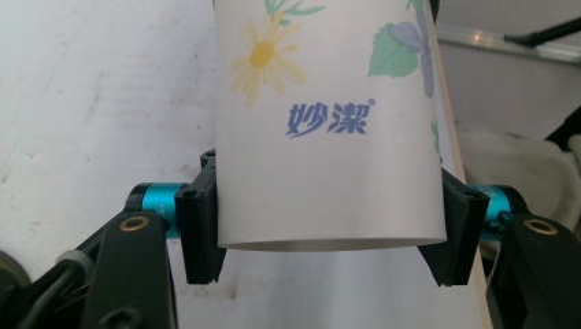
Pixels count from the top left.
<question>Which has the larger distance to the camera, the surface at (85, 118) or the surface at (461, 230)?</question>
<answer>surface at (85, 118)</answer>
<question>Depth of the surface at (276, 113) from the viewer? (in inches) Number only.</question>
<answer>3</answer>
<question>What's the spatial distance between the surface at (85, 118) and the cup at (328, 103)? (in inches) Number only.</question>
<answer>8</answer>
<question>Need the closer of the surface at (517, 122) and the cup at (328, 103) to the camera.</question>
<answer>cup at (328, 103)</answer>
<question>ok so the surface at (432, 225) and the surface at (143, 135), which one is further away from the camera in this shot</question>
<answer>surface at (143, 135)</answer>
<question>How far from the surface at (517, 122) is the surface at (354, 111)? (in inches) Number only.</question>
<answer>48</answer>
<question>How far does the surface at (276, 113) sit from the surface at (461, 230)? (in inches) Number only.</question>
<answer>2</answer>
